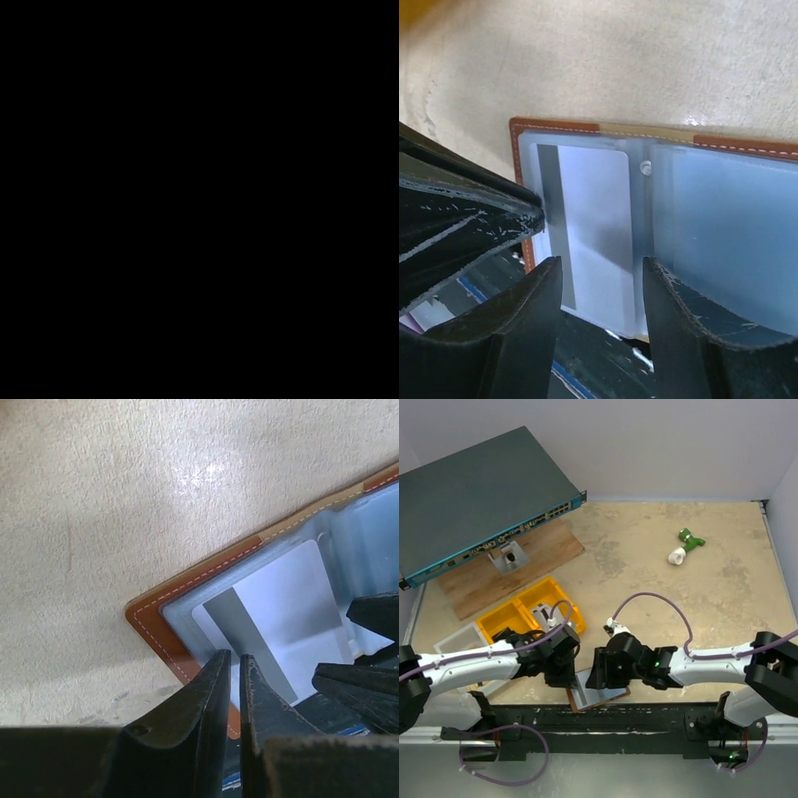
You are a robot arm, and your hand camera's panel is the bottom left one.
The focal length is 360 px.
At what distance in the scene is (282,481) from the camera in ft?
0.403

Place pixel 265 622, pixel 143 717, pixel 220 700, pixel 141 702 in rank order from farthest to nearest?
1. pixel 141 702
2. pixel 265 622
3. pixel 220 700
4. pixel 143 717

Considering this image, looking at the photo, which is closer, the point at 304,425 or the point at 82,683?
the point at 304,425

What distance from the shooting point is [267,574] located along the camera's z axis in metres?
0.135

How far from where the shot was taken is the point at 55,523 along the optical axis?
114mm

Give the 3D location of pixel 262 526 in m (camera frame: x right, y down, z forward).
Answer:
(0.024, -0.027, 0.132)

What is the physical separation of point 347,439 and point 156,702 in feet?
0.451

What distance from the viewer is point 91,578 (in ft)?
0.418

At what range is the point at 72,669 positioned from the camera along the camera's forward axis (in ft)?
0.484

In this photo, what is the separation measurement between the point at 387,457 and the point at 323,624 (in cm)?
7.3

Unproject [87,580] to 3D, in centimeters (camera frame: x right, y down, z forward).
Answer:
(-3.7, -0.6, 12.7)

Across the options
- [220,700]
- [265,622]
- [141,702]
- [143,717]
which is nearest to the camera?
[143,717]

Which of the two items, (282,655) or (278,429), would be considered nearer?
(278,429)

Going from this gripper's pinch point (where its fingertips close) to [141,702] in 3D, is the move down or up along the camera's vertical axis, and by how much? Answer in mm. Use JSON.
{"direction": "down", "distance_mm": 22}

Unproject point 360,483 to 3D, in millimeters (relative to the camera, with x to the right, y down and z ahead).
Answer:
(60, -43, 126)

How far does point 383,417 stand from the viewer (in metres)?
0.118

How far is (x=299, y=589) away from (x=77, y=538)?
0.273 feet

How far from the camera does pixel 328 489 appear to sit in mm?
129

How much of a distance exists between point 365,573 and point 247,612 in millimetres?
54

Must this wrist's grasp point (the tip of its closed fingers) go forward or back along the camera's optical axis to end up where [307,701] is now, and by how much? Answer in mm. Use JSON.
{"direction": "forward", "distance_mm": 50}

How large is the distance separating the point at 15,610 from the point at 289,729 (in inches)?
3.90

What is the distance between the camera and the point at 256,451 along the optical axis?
0.377 feet

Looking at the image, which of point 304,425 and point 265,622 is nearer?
point 304,425

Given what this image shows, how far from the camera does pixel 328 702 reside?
203mm

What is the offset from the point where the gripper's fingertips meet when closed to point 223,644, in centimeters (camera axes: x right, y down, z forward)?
(-0.4, -0.6, 0.1)

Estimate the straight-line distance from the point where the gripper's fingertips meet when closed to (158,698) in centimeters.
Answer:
4.6
